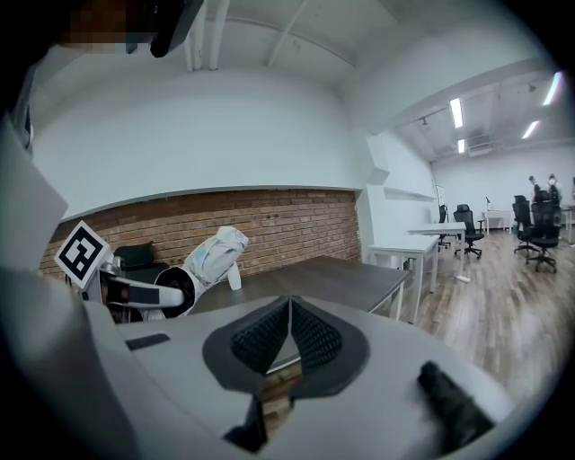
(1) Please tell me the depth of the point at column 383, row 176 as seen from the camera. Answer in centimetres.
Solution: About 147.0 cm.
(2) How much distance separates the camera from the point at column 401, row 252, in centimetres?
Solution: Somewhere near 105.9 cm.
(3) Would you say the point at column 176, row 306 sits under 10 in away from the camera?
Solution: yes
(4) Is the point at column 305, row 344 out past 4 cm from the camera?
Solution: yes
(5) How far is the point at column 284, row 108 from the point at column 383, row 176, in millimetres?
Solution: Estimated: 1414 mm.
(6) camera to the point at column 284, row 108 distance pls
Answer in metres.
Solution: I'd estimate 1.097 m.
